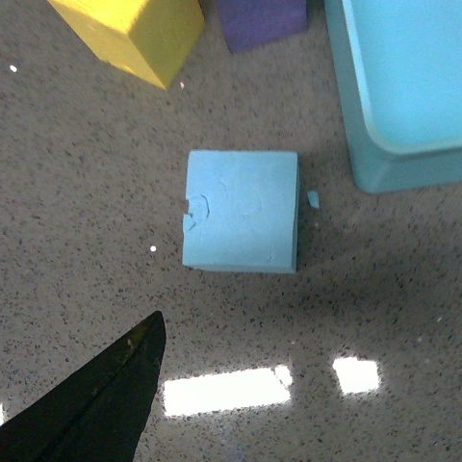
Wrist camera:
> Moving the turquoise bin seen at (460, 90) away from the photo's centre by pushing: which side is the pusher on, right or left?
Left
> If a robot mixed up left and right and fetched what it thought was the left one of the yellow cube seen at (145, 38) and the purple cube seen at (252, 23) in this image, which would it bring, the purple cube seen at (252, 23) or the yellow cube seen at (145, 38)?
The purple cube
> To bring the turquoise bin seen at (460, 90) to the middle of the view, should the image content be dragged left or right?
Left
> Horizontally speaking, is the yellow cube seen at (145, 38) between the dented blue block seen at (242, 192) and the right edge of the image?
No
